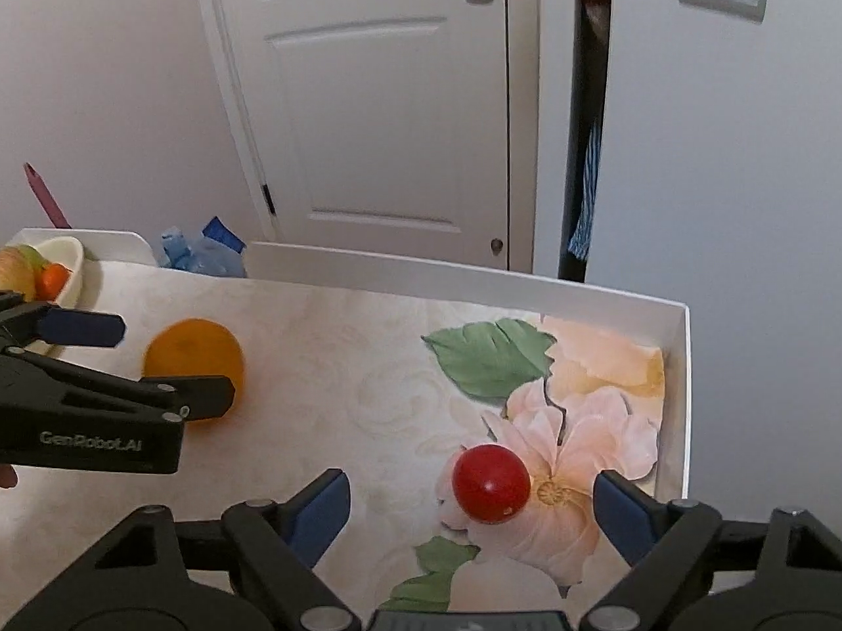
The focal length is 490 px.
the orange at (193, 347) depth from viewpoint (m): 0.220
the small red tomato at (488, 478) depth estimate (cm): 19.0
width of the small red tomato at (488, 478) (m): 0.031
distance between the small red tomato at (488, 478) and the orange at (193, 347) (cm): 15.9
